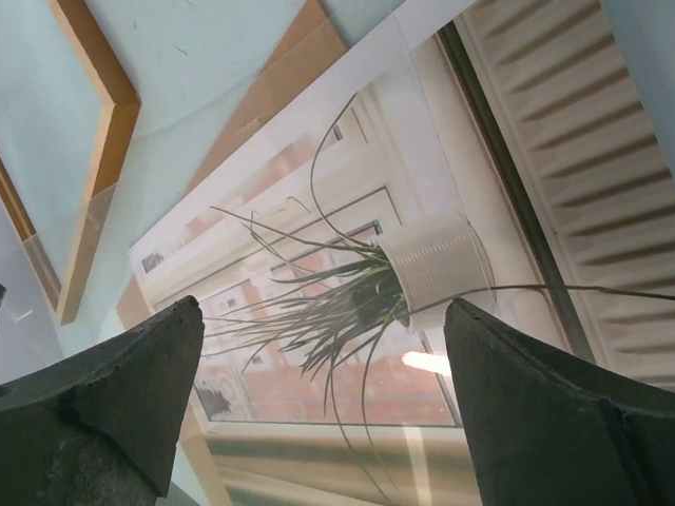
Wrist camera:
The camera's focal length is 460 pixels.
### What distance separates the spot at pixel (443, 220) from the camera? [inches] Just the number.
7.0

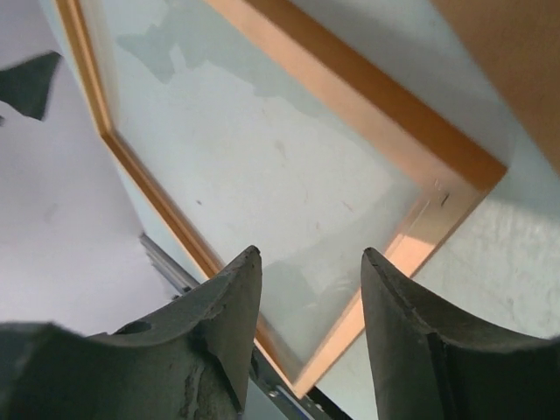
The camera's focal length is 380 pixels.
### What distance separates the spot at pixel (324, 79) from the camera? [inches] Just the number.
5.7

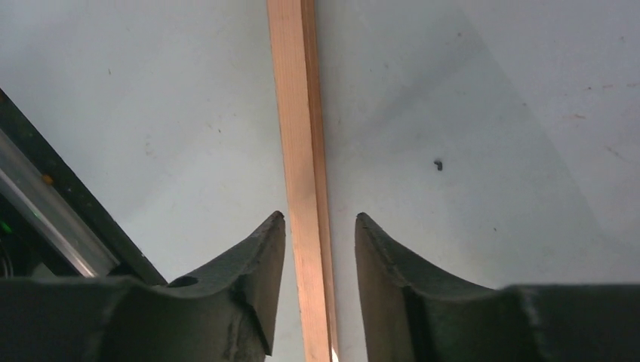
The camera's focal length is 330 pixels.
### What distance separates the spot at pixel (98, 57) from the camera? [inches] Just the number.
6.5

